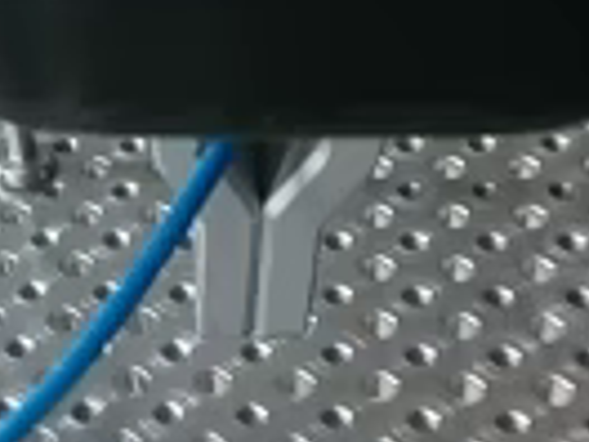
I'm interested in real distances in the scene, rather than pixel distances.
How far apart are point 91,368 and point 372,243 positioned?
0.271 feet

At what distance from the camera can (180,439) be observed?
31.8cm

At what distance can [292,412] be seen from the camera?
32.3 cm

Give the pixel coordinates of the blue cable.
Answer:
(82, 368)

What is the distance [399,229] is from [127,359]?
0.270 feet

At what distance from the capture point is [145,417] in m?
0.323

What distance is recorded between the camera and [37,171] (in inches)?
15.11

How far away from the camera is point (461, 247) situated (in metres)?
0.361

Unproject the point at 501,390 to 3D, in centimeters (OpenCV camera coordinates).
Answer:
(4.8, 4.0, 32.8)

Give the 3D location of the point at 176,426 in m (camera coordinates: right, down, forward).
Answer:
(-0.028, 0.049, 0.321)

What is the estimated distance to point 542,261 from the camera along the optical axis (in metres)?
0.358

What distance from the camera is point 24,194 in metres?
0.380

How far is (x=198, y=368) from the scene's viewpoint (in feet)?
1.094

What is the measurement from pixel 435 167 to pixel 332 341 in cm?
7.1
